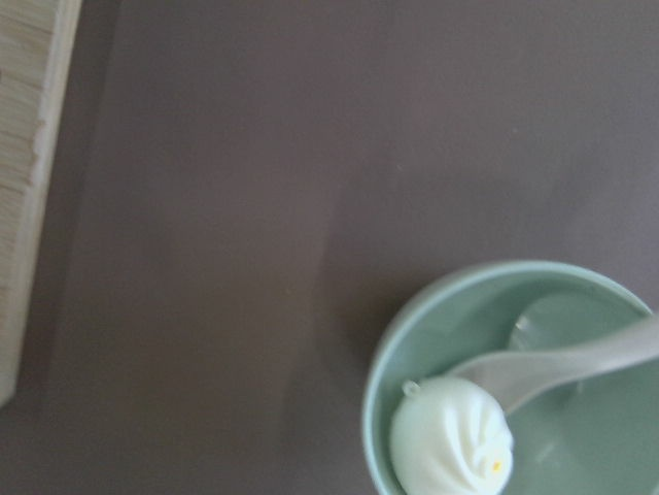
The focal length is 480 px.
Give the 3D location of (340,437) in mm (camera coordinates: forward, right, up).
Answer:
(249, 5, -97)

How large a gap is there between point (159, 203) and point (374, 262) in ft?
0.343

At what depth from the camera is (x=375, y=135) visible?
0.711 ft

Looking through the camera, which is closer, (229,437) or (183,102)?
(183,102)

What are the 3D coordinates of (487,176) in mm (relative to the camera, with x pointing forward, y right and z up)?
(222, 73, 34)

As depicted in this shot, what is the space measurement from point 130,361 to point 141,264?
5.0 cm

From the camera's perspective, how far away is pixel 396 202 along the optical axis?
224mm

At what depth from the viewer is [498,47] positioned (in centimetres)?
21.0

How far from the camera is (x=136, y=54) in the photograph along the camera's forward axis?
0.683 feet

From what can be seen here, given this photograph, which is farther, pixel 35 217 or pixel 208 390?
pixel 208 390

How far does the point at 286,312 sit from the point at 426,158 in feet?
0.324

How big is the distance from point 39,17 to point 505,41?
0.652 ft

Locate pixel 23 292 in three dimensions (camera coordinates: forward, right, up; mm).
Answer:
(225, -144, -20)

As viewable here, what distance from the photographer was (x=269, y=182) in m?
0.220

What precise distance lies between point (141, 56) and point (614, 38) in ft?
0.680

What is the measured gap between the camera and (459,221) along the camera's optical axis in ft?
0.743

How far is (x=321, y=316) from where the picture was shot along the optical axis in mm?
234

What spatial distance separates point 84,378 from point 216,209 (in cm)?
10.8

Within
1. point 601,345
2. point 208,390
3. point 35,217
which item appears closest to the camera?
point 601,345

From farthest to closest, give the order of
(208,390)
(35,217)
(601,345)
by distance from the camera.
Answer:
(208,390) → (35,217) → (601,345)

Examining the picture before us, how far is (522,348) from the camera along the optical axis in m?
0.220

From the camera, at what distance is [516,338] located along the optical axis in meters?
0.219
